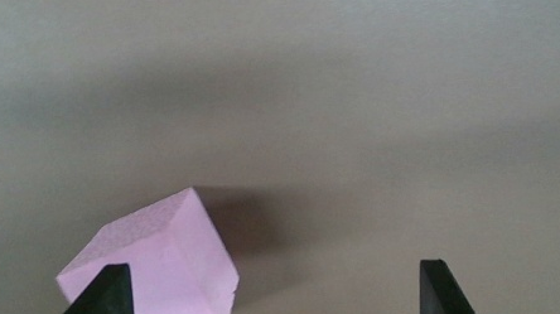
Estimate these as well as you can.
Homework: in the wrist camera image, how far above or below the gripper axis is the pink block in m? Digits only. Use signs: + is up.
-0.035
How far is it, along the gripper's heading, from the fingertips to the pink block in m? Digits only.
0.064
